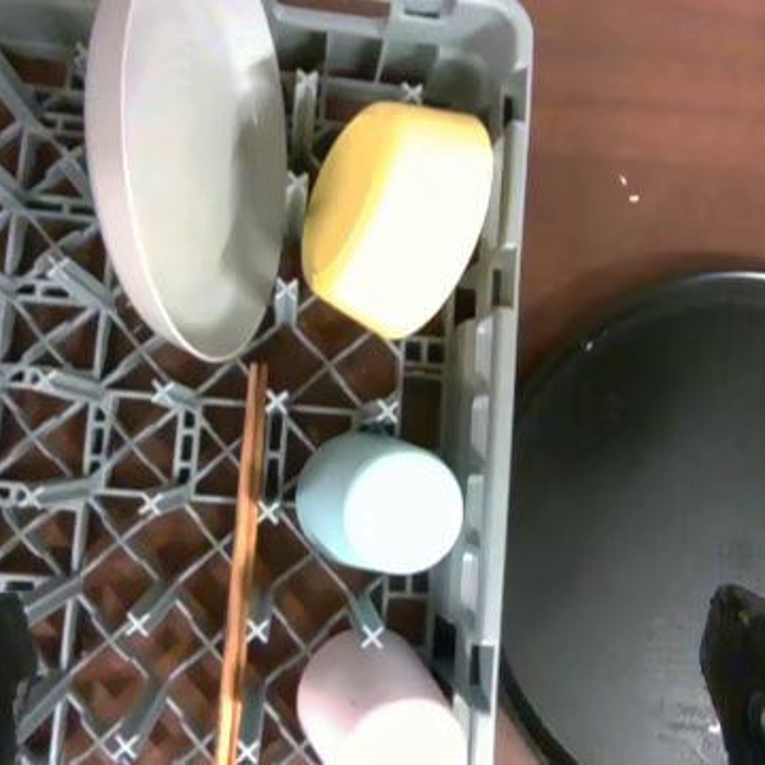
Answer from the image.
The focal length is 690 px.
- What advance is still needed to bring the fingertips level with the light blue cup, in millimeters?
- 189 mm
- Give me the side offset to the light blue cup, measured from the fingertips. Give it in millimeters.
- right: 3 mm
